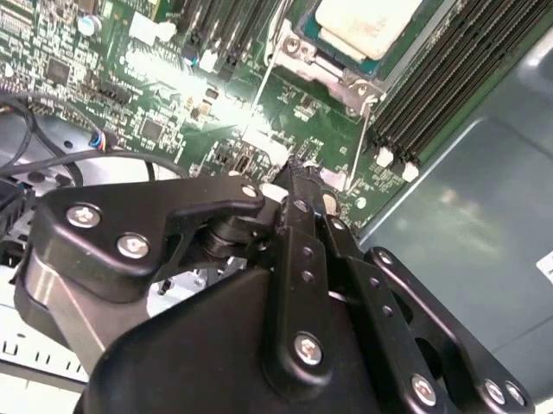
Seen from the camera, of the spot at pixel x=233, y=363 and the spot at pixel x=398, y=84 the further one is the spot at pixel x=398, y=84.
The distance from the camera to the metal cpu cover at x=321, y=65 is nineteen centimetres.
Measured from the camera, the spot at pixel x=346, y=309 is nine centimetres away.
